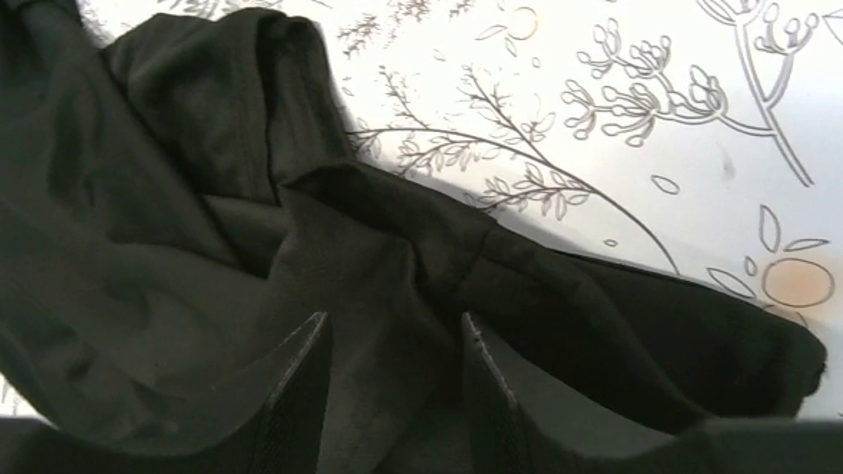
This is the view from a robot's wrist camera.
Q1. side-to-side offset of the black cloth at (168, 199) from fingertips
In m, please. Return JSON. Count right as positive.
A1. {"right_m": -0.096}

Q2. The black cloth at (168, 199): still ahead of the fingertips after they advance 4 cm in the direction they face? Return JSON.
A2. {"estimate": true}

